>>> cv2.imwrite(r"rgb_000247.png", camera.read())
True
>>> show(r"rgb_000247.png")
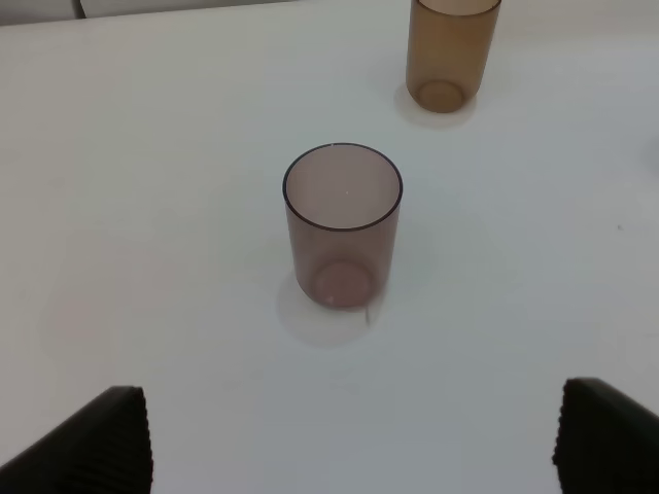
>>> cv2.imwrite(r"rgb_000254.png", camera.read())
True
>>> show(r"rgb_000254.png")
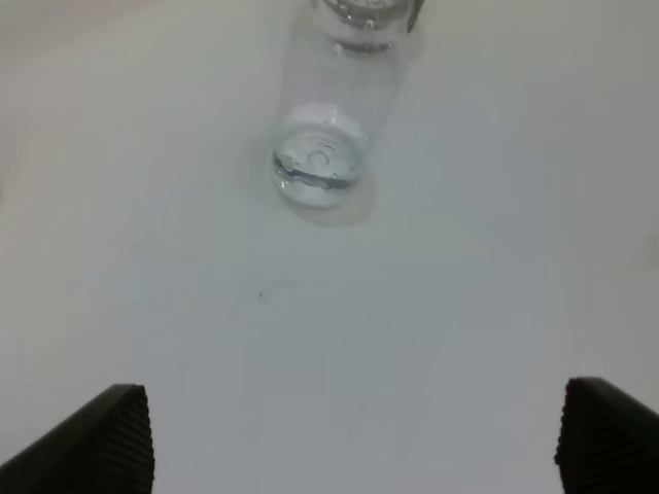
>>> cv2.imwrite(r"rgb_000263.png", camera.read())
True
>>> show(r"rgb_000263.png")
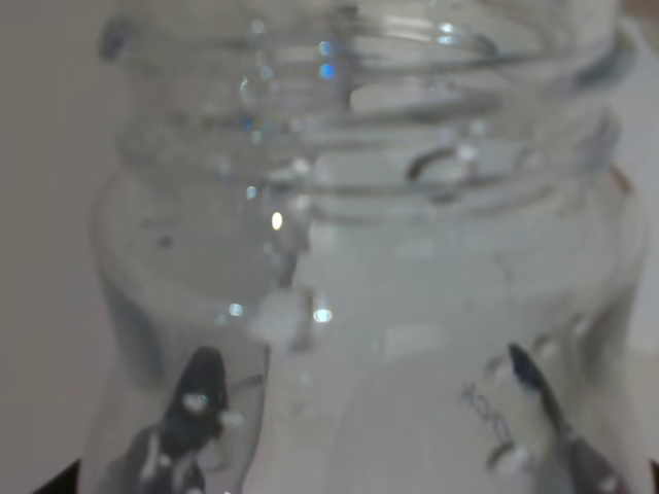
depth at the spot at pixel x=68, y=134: 0.222 metres.
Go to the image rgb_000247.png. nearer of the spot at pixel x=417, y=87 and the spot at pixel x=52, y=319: The spot at pixel x=52, y=319.
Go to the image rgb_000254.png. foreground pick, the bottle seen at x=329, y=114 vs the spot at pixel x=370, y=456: The spot at pixel x=370, y=456.
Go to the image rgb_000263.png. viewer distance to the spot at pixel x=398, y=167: 0.230 metres.
